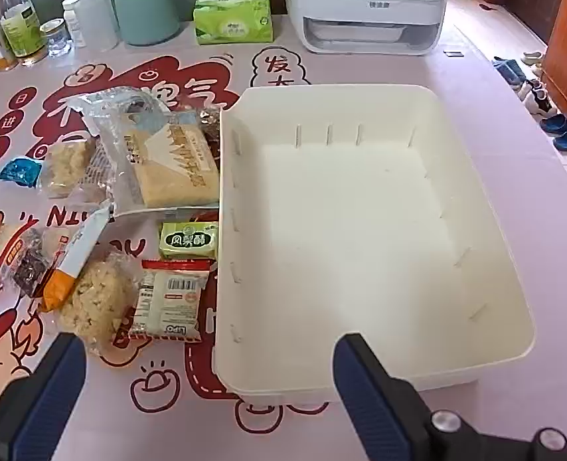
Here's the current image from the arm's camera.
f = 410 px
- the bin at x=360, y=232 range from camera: 42 cm
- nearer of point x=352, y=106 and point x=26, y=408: point x=26, y=408
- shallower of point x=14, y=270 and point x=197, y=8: point x=14, y=270
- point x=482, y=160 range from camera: 49 cm
